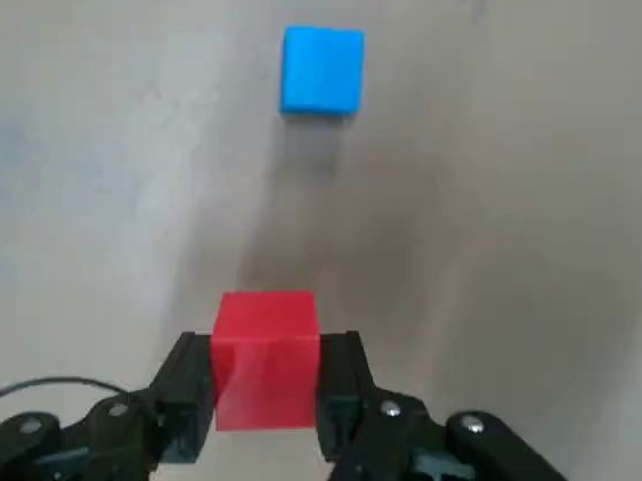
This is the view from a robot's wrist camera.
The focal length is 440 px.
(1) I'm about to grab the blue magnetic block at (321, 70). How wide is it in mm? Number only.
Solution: 37
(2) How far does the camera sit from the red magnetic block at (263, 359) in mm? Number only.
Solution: 127
